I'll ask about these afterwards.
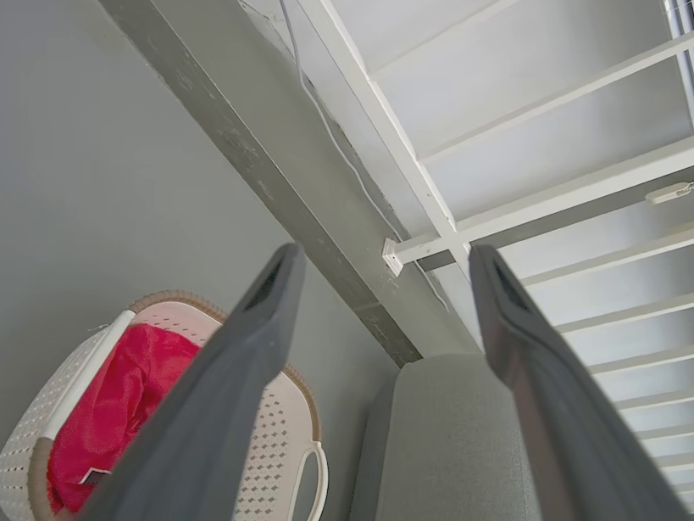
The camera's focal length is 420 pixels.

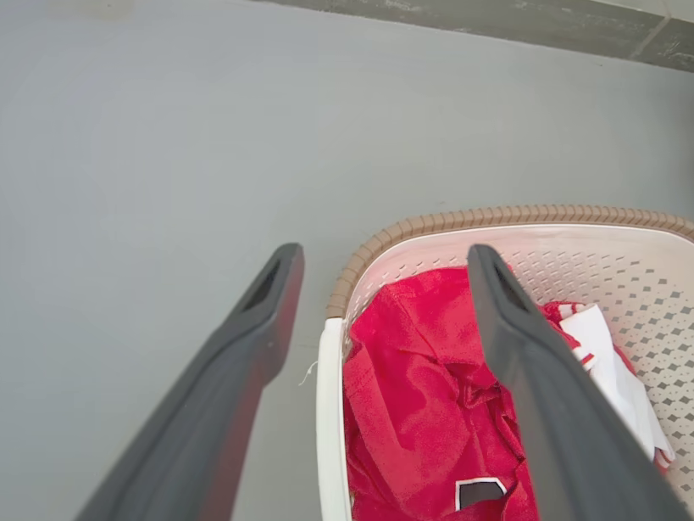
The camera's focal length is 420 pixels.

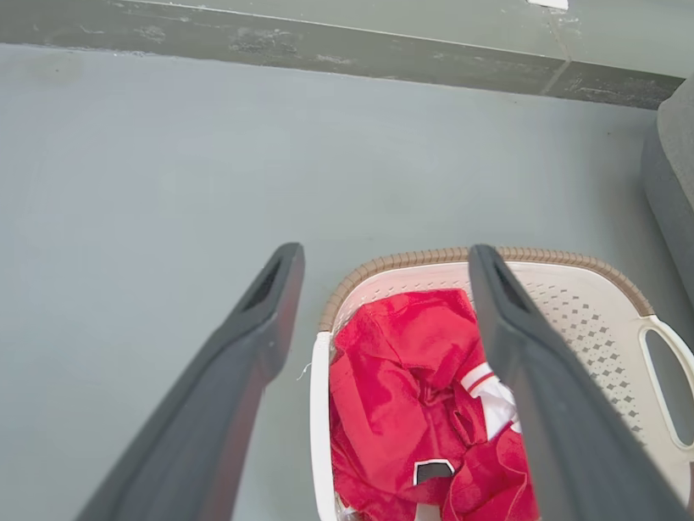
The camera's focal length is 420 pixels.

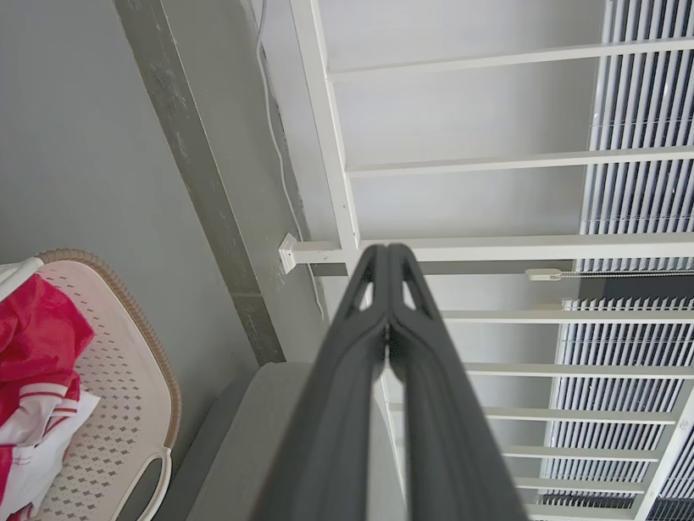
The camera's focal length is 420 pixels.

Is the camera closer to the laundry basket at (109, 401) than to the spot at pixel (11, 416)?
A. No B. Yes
A.
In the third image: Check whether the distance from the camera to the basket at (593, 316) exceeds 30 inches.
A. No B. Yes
A.
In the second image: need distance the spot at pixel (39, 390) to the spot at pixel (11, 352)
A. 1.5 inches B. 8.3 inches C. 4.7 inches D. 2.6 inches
A.
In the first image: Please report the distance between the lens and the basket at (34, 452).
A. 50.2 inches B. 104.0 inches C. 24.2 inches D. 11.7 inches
D.
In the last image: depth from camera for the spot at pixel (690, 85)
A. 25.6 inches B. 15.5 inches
A.
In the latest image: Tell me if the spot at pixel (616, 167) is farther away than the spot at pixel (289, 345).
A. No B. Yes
A.
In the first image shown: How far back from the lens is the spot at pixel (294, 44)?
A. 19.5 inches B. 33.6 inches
B.
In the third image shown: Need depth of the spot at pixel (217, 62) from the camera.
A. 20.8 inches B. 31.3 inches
A.
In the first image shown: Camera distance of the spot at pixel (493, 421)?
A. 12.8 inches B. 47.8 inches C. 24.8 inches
C.
